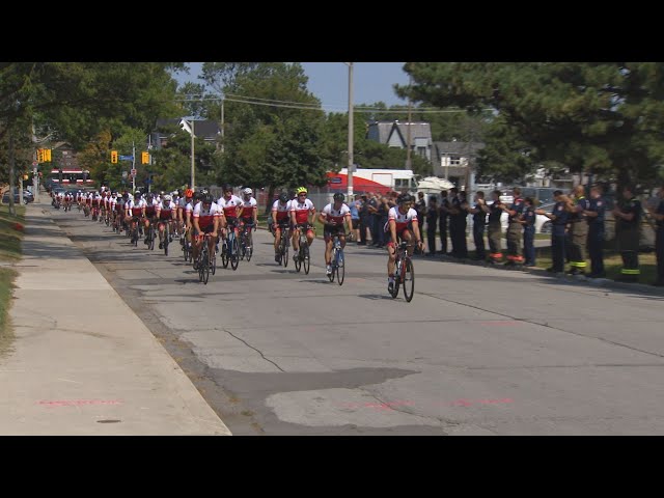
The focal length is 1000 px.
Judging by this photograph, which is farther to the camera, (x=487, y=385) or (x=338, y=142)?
(x=338, y=142)

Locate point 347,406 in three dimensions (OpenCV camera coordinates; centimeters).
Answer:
(14, 146, 924)

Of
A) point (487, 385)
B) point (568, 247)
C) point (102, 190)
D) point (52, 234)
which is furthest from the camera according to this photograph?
point (102, 190)

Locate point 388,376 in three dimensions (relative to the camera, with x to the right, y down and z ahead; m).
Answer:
(0.61, 1.37, 10.76)

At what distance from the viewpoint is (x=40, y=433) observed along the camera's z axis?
7.62 meters

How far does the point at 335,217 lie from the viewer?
20.4m

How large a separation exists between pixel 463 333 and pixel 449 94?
1692cm

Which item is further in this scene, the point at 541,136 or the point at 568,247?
the point at 541,136

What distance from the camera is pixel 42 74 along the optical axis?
94.6 ft

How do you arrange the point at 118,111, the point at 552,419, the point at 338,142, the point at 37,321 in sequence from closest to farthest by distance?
the point at 552,419, the point at 37,321, the point at 118,111, the point at 338,142

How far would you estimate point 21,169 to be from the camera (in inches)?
2798

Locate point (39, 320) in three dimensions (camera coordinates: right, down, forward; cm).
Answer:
(-425, 103, 1449)

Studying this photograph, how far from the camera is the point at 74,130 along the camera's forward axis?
126 ft

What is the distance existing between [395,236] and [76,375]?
8.59 m

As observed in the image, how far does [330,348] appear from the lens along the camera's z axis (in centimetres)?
1259

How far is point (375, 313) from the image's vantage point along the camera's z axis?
52.0ft

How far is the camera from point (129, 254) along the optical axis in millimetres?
30906

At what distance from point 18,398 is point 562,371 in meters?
5.67

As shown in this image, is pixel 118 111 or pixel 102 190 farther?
pixel 102 190

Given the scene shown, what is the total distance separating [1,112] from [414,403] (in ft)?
87.3

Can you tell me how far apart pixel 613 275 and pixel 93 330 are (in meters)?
13.9

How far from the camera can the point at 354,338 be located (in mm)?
13289

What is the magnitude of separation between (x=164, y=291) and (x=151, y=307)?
267 cm
